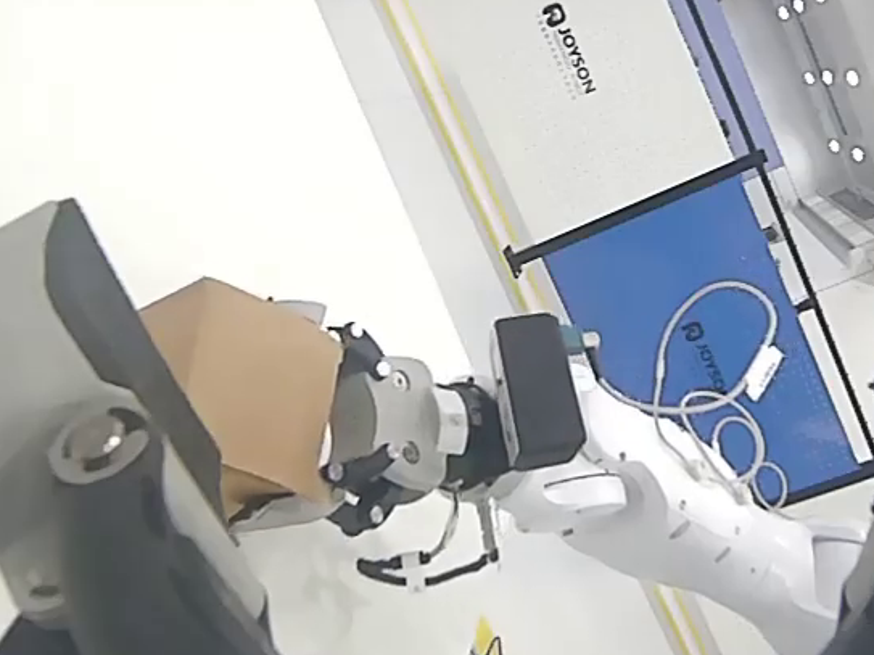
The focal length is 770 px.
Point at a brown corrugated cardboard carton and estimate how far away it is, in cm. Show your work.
Pixel: (256, 369)
Opposite edges: (218, 281), (313, 503)
Size in pixels = √((313 − 218)² + (503 − 281)²) = 241 px
Physical size ≈ 10.4 cm
Depth = focal length × physical size / size in pixels = 770 × 10.4 / 241 = 33.2 cm
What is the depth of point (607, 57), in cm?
314.4
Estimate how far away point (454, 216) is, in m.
3.004
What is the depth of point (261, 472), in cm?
30.9
